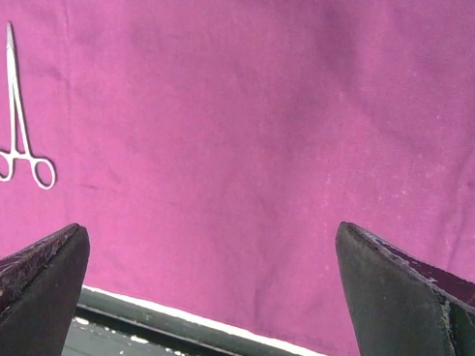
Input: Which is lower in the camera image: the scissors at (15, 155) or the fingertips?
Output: the fingertips
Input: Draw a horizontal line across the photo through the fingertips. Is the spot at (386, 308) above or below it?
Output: below
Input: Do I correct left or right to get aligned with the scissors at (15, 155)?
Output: left
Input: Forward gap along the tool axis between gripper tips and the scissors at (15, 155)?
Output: about 6.9 inches
